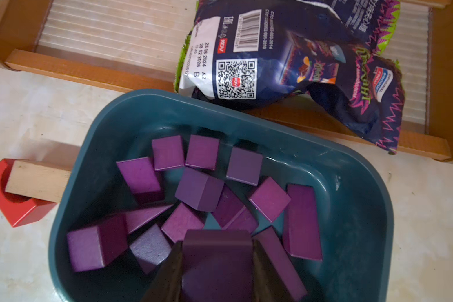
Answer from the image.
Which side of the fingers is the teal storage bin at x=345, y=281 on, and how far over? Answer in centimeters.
right: 11.1 cm

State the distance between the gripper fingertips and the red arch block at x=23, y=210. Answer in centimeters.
approximately 20.1 cm

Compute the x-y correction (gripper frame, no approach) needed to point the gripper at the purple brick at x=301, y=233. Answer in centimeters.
right: 8.2 cm, then down: 7.0 cm

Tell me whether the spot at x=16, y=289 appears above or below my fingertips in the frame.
below

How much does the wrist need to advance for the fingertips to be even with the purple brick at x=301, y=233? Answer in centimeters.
approximately 6.8 cm

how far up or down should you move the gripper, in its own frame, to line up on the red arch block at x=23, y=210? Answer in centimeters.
down: 4.9 cm

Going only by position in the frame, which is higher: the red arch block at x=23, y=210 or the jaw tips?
the red arch block at x=23, y=210

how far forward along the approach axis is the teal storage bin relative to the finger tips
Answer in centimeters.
approximately 3.7 cm

